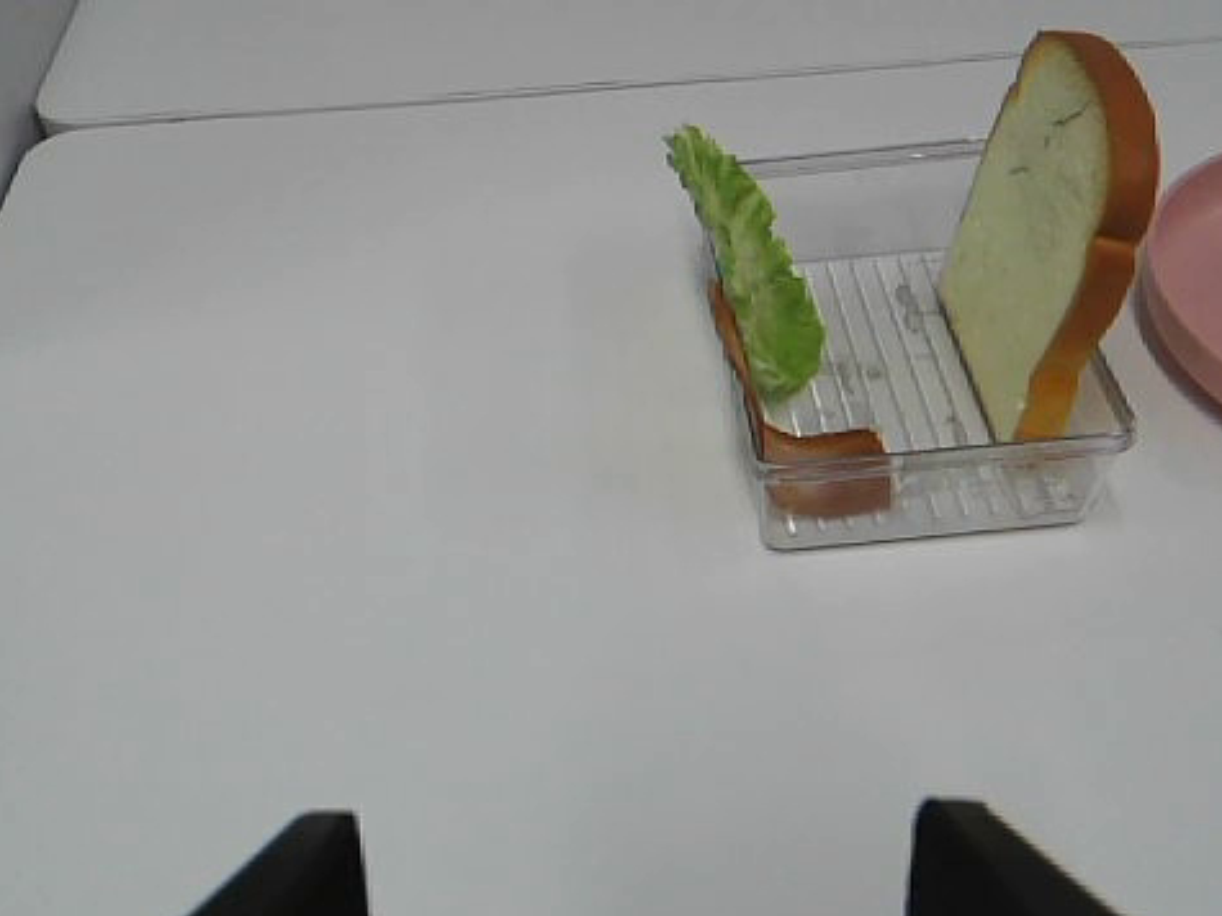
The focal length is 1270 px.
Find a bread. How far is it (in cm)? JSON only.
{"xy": [1058, 207], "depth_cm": 44.5}
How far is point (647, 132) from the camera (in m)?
0.665
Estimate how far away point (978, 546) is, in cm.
47.1
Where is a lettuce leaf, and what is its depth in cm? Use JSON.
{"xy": [773, 302], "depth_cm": 49.7}
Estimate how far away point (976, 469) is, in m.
0.447
